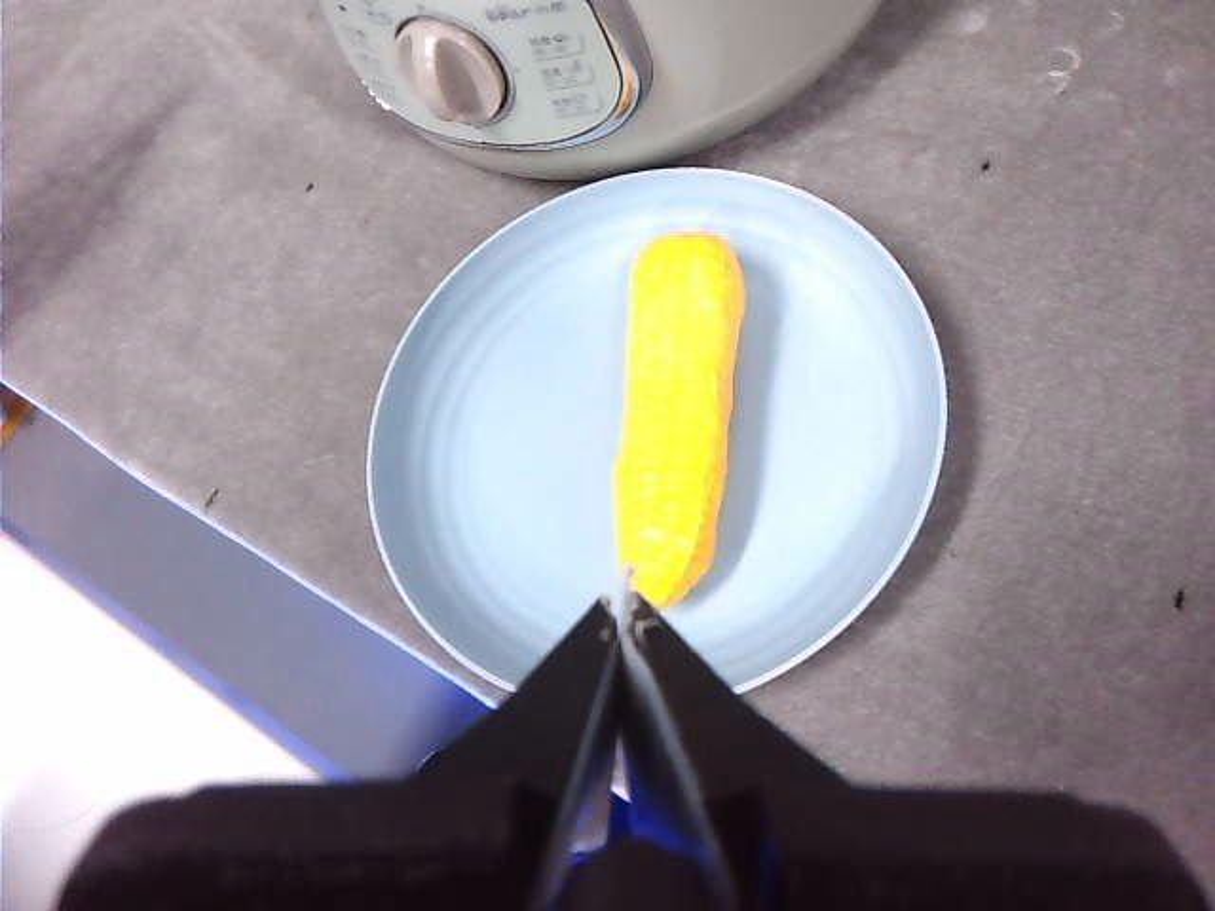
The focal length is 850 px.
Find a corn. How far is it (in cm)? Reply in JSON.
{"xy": [680, 412], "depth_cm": 27.3}
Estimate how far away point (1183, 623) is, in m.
0.24
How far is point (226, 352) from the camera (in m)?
0.39
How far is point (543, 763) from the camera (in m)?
0.08
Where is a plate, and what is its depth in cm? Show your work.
Location: (473, 437)
Opposite edges: (371, 427), (946, 432)
Size in the image = √((946 − 371)² + (432 − 427)²) = 575 px
True size ≈ 20.0 cm
Depth = focal length × true size ÷ size in the image = 850 × 20.0 ÷ 575 = 29.6 cm
